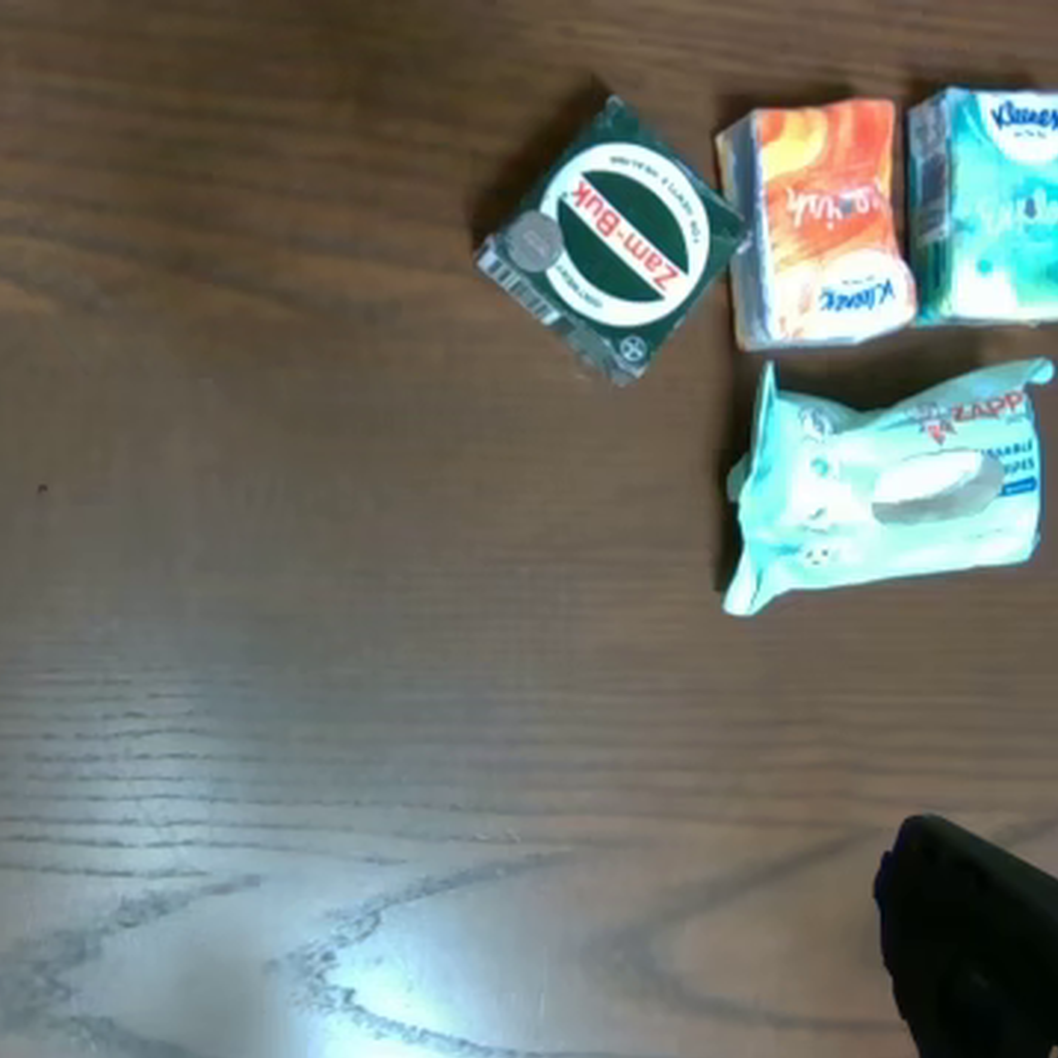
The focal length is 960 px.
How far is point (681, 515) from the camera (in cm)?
33.0
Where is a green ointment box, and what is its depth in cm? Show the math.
Pixel: (616, 246)
Edge pixels: (546, 324), (687, 169)
Size in the image = √((687 − 546)² + (324 − 169)²) = 210 px
True size ≈ 6.4 cm
Distance from the camera = focal length × true size / size in the image = 960 × 6.4 / 210 = 29.3 cm
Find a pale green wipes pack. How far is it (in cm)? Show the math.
Pixel: (885, 492)
Edge pixels: (731, 491), (1038, 484)
Size in the image = √((1038 − 731)² + (491 − 484)²) = 307 px
True size ≈ 10.1 cm
Distance from the camera = focal length × true size / size in the image = 960 × 10.1 / 307 = 31.6 cm
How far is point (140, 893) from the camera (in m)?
0.309
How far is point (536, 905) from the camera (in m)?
0.330
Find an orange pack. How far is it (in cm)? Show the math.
Pixel: (805, 158)
Edge pixels: (806, 111), (828, 340)
Size in the image = √((828 − 806)² + (340 − 111)²) = 230 px
True size ≈ 7.2 cm
Distance from the camera = focal length × true size / size in the image = 960 × 7.2 / 230 = 30.1 cm
